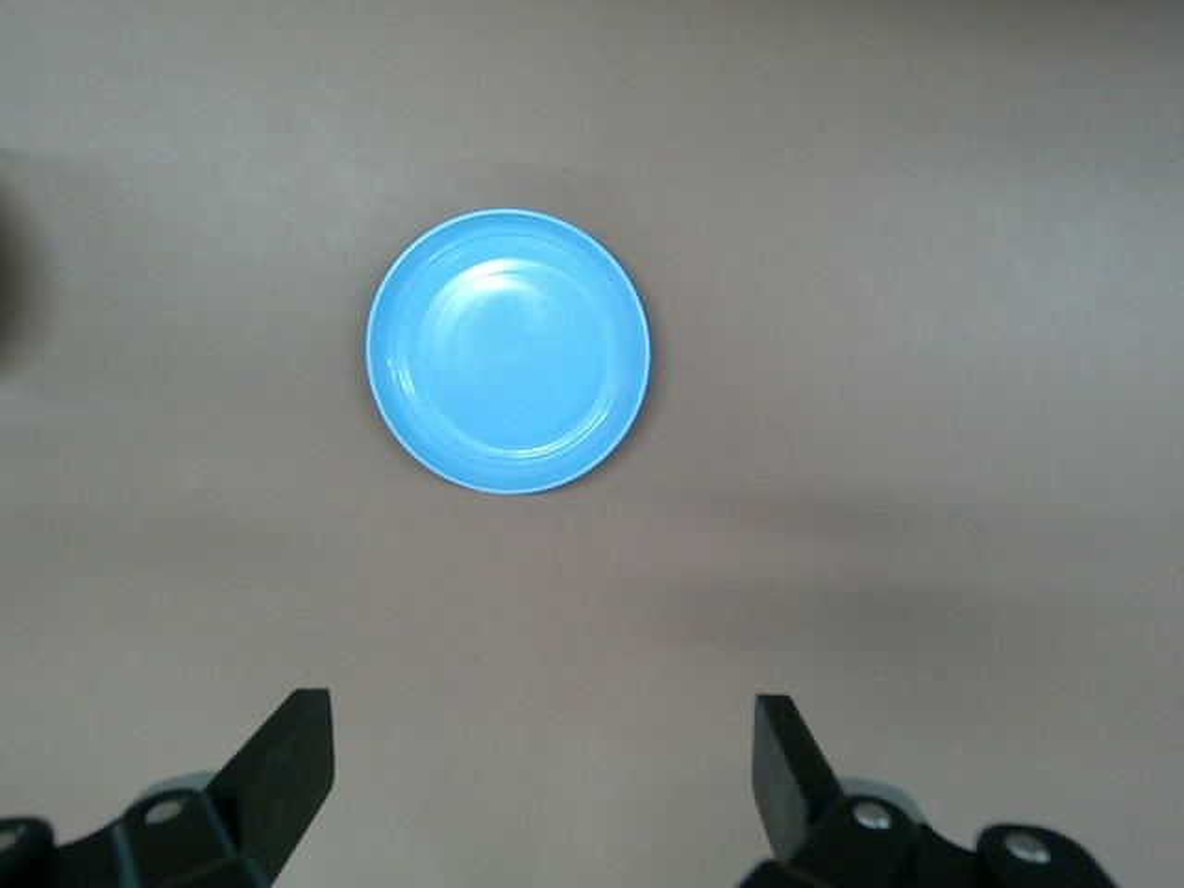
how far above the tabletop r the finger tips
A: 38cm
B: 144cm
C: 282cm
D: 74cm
A: 38cm
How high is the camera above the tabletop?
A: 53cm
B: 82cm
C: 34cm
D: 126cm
A: 53cm
